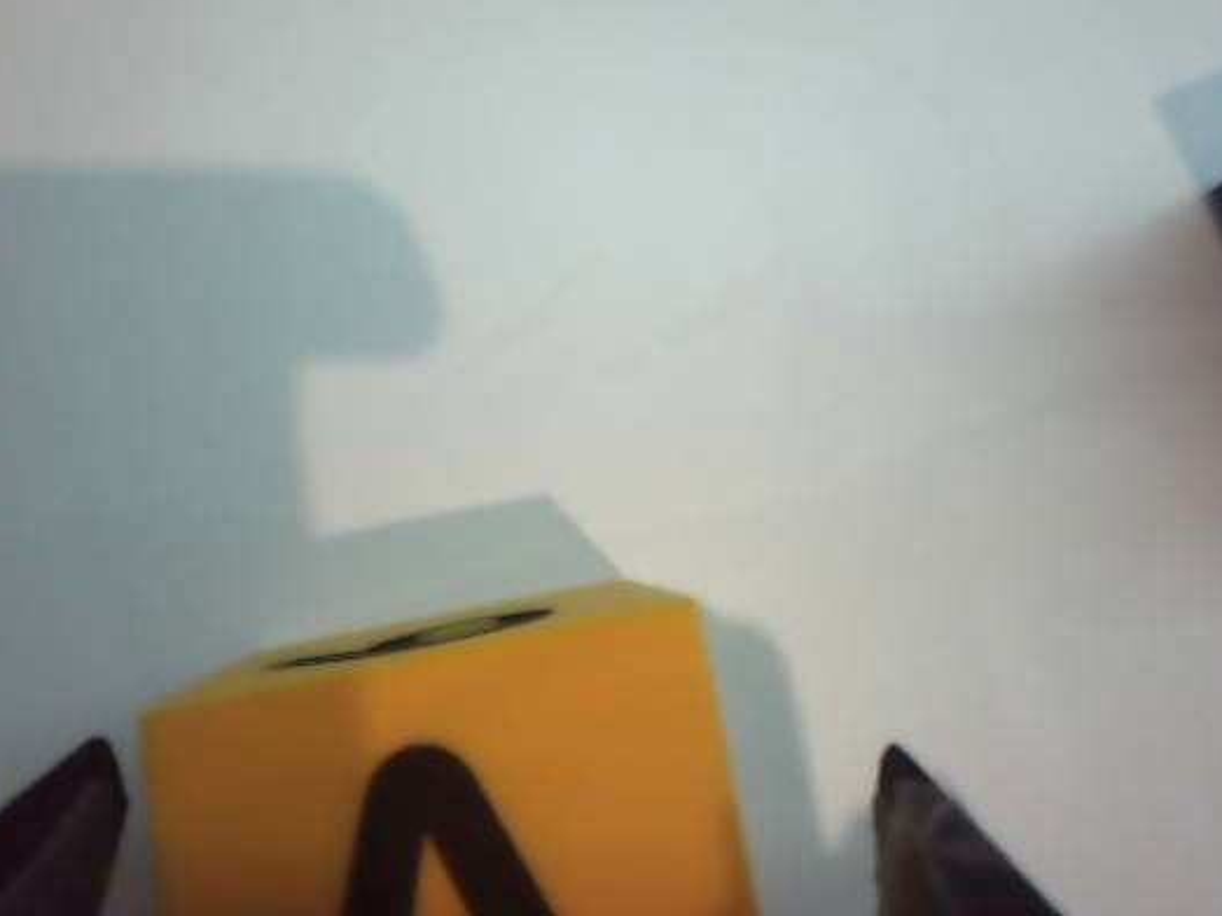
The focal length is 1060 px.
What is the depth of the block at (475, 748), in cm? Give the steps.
Physical size ≈ 5.1 cm
Endpoints: (143, 748), (725, 748)
Size in the image = 725 - 143 = 582 px
Distance = focal length * physical size / size in the image = 1060 * 5.1 / 582 = 9.3 cm
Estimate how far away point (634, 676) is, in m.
0.10
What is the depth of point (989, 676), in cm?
15.0
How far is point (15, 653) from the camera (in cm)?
13.9
